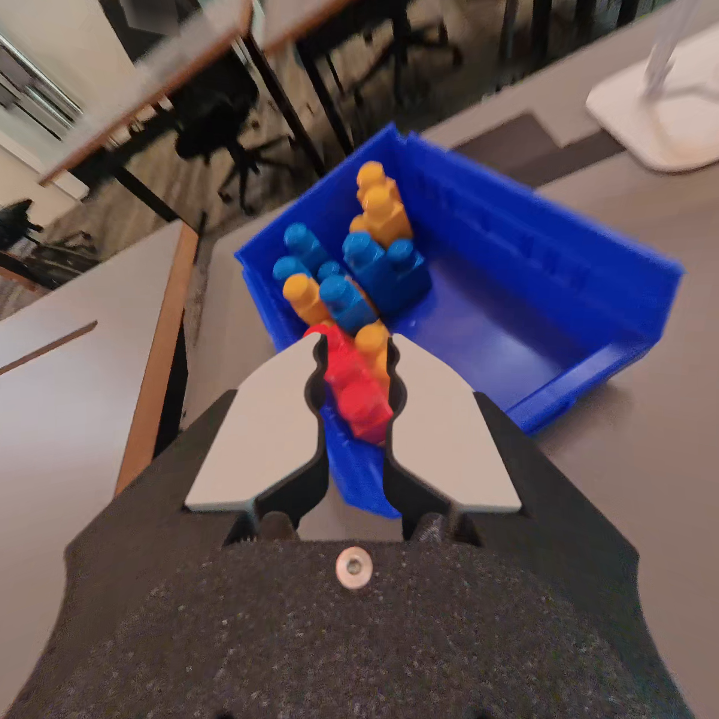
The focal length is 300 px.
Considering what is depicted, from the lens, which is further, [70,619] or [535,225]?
[535,225]

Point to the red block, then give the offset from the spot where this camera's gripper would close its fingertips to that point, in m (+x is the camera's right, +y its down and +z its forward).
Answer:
(358,393), offset (0.000, 0.031, 0.055)

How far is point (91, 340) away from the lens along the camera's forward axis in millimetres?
463

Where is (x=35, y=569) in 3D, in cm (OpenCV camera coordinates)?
(-32.8, 21.3, 30.5)

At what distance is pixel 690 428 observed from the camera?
20.0cm

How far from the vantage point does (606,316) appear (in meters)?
0.204

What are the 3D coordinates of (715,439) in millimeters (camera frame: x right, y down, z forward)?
(227, 51, 193)

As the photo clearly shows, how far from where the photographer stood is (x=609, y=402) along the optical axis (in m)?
0.223

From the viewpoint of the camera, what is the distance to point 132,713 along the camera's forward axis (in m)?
0.036

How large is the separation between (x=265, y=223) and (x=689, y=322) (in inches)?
21.50

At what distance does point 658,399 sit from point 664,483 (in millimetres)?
56

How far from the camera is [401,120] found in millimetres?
1731

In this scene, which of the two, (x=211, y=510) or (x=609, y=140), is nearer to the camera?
(x=211, y=510)

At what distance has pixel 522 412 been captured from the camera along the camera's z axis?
0.198 metres

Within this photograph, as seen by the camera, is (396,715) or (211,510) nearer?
(396,715)

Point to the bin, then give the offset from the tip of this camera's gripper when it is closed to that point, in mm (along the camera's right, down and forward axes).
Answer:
(545,249), offset (135, -70, 74)

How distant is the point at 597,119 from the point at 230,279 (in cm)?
51.5

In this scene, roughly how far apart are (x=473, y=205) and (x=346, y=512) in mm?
290

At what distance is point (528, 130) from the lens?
14.38 inches
